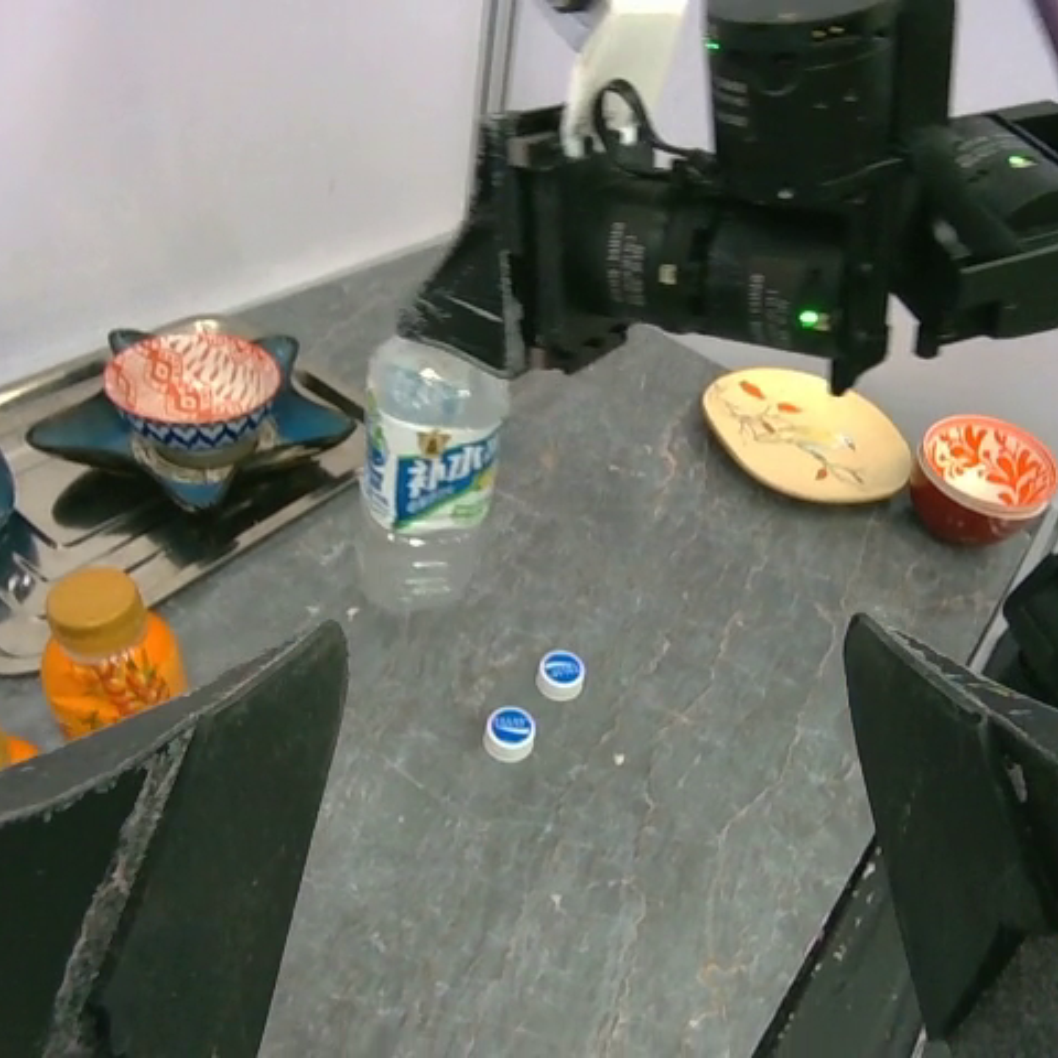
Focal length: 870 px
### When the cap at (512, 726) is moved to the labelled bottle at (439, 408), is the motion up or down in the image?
Up

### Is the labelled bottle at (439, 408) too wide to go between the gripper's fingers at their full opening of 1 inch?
Yes

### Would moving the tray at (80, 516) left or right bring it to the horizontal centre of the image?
Right

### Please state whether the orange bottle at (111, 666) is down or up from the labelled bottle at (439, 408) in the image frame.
Down

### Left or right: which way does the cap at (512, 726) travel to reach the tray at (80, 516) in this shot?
Left

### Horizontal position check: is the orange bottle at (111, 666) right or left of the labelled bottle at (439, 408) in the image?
Left

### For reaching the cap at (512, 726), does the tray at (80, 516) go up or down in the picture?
Down

